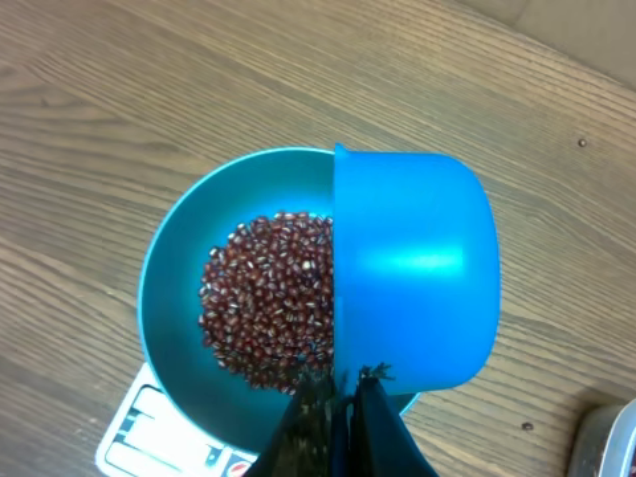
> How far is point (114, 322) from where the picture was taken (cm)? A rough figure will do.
32 cm.
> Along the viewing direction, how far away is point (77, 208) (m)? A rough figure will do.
0.34 m.
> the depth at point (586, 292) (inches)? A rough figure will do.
14 in.
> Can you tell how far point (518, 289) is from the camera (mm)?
343 mm.
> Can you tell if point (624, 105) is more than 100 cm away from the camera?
Nope.
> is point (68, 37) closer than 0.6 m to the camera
Yep.
